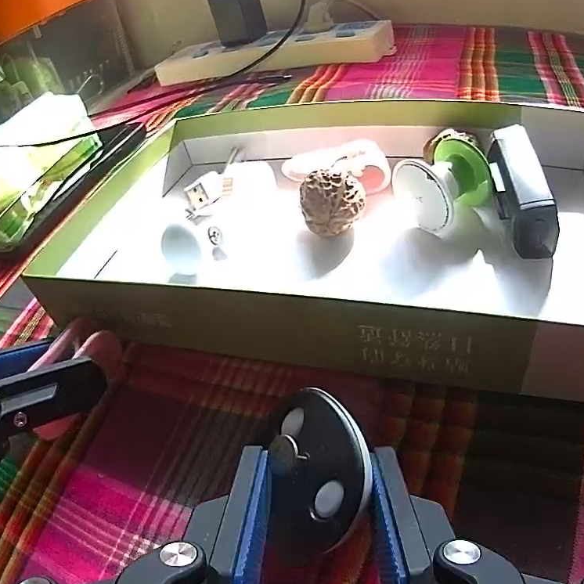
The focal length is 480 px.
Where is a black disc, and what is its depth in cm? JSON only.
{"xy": [318, 449], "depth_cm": 11.5}
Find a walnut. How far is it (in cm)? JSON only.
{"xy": [331, 195], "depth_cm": 19.4}
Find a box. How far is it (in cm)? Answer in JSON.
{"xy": [362, 319], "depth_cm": 13.6}
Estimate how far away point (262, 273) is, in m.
0.20
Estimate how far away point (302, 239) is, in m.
0.21
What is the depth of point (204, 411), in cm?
16.5
